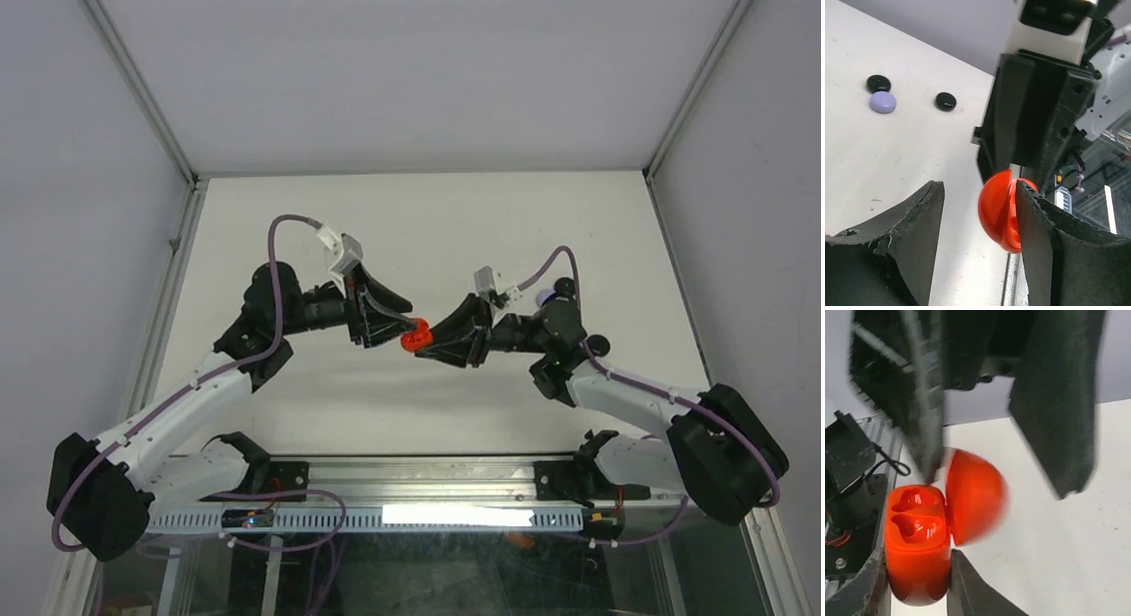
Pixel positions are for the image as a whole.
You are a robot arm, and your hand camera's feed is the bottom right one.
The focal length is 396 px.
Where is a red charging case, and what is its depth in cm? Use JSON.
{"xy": [915, 536], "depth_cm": 12.0}
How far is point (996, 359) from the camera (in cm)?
17.8
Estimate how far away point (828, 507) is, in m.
0.49
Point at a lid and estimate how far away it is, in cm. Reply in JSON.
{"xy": [976, 495], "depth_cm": 11.1}
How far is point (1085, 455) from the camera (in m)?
0.12
